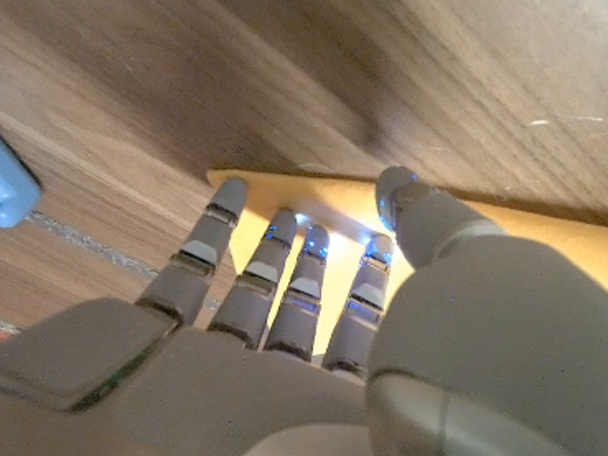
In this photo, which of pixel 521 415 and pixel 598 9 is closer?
pixel 521 415

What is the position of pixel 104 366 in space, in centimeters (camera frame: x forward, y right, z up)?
(6.1, -3.3, -2.2)

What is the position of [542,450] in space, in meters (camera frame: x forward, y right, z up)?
(0.039, 0.027, -0.023)

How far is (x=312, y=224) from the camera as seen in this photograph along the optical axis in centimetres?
15.8

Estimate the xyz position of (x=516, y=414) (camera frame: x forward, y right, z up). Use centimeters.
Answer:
(4.1, 2.5, -2.1)

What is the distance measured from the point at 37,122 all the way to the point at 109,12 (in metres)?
0.07

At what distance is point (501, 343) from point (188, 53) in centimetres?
12.9

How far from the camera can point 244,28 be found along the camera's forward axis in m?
0.12

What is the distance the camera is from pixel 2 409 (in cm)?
5.2

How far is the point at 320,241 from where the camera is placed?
153mm

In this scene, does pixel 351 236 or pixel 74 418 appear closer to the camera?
pixel 74 418

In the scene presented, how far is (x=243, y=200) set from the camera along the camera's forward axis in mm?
149

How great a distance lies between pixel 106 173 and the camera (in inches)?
7.03

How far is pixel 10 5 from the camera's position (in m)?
0.14

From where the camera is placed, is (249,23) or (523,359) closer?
(523,359)

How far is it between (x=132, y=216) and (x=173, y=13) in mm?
100

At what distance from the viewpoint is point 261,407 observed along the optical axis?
0.06 metres

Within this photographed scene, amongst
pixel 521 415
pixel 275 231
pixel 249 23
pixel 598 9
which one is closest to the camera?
pixel 521 415

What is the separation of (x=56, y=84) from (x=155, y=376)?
140 mm

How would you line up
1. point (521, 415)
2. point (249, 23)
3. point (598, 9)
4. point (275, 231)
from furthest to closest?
point (275, 231) → point (249, 23) → point (598, 9) → point (521, 415)

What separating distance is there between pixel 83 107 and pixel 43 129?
1.09 inches

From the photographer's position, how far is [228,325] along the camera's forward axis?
111 millimetres

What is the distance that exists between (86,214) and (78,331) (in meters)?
0.16
